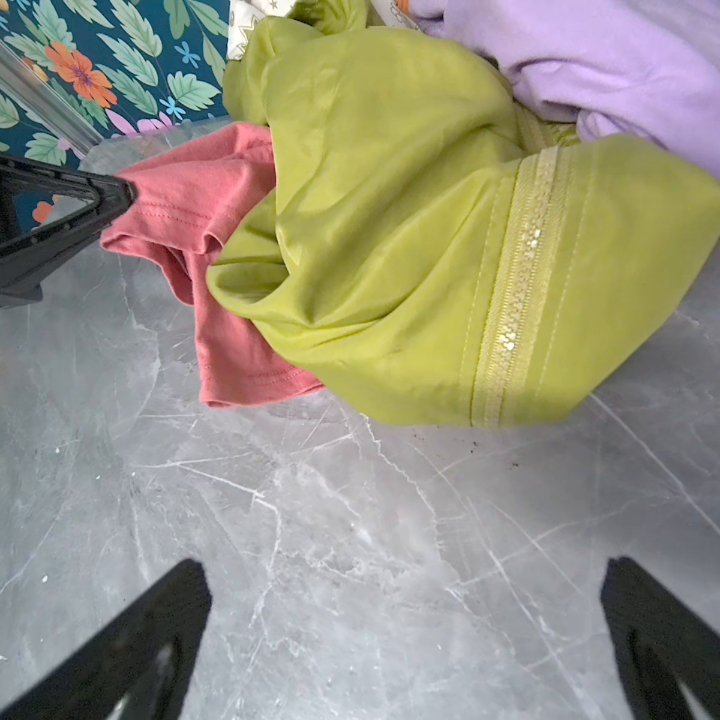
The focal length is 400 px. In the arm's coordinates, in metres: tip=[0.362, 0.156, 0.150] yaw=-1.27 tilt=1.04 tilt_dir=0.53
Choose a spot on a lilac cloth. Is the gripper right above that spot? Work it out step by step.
Lilac cloth: at (650, 68)
Going straight down, the gripper lands at: (493, 590)
Error right in the image ≈ 0.107 m
Error up in the image ≈ 0.183 m
Image right, in the arm's axes = (cos(yaw), sin(yaw)) = (cos(-1.27), sin(-1.27)) = (0.296, -0.955)
Image up, in the arm's axes = (-sin(yaw), cos(yaw)) = (0.955, 0.296)
Move = error right × image right + error up × image up = 0.107 × (0.296, -0.955) + 0.183 × (0.955, 0.296) = (0.206, -0.048) m
Goal = tip + move = (0.362, 0.156) + (0.206, -0.048) = (0.568, 0.108) m
Distance to move = √(0.206² + (-0.048)²) = 0.212 m
Lined up (within 0.02 m)? 0.212 ≥ 0.02, so no
